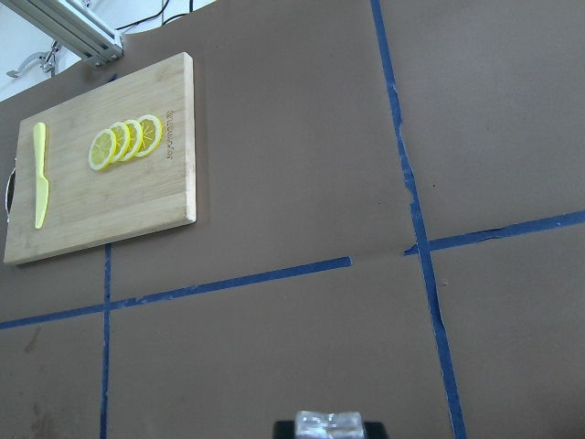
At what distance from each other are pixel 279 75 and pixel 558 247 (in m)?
0.355

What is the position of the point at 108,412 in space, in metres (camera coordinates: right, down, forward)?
(-0.219, 0.230, 0.498)

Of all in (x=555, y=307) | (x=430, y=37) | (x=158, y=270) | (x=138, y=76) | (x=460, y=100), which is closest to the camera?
(x=555, y=307)

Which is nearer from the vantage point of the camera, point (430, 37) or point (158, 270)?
point (430, 37)

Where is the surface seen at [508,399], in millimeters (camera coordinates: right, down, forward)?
(176, 149, 346)

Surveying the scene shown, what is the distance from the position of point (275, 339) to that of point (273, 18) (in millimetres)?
400

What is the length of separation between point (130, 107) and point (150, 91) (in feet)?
0.123

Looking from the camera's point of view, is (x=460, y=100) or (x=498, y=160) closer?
(x=498, y=160)

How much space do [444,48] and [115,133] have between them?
1.392ft

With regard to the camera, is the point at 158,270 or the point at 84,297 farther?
the point at 84,297

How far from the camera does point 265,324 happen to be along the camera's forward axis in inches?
17.63

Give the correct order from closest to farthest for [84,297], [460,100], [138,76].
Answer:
1. [460,100]
2. [84,297]
3. [138,76]

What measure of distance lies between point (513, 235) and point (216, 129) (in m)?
0.361

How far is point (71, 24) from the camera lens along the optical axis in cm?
57.6

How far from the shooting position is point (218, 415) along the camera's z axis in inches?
17.42

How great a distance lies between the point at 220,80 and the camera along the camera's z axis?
559 millimetres

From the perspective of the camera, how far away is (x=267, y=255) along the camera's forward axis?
46.7 centimetres

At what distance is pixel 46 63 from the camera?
2.980ft

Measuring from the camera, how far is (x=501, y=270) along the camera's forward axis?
1.219 ft

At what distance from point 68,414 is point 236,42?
1.710 feet

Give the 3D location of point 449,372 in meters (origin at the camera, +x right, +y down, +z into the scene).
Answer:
(0.136, 0.135, 0.368)

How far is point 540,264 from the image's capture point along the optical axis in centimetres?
36.0

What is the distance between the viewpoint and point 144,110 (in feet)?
1.894
